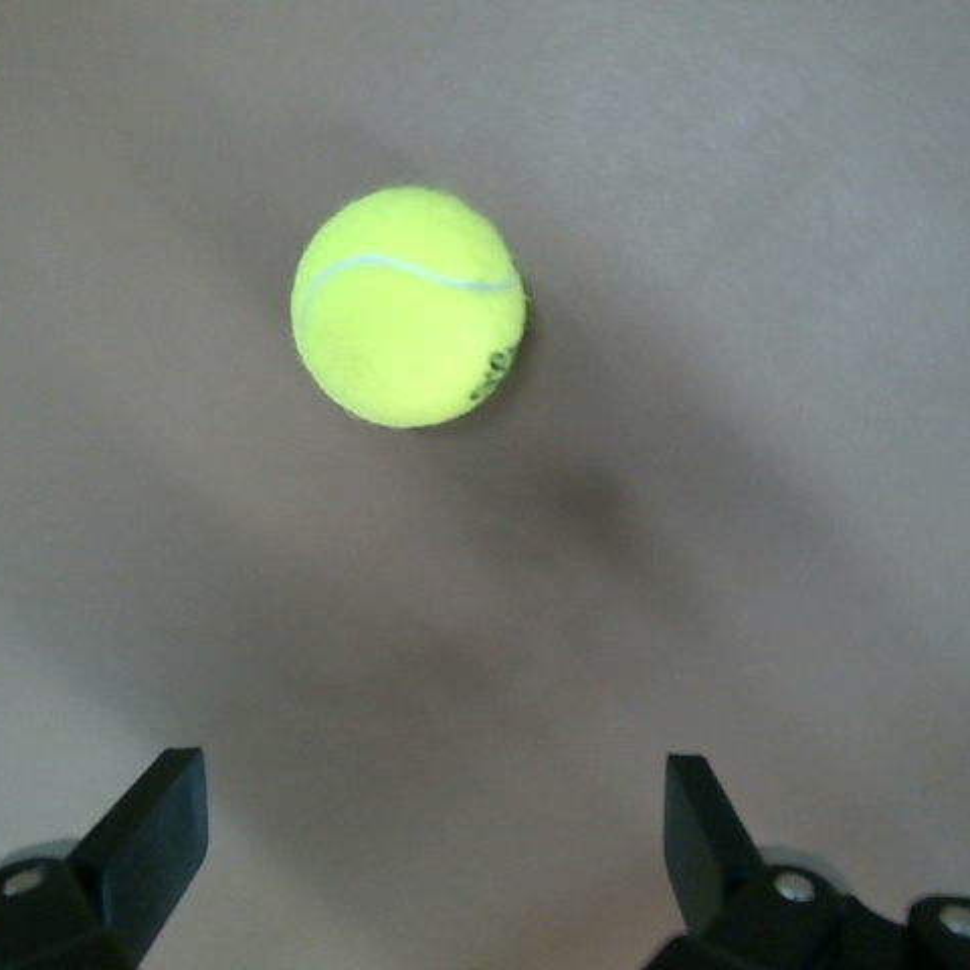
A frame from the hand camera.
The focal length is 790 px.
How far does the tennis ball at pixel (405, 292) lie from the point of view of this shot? 7.8 in
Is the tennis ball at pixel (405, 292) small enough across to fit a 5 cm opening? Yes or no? no
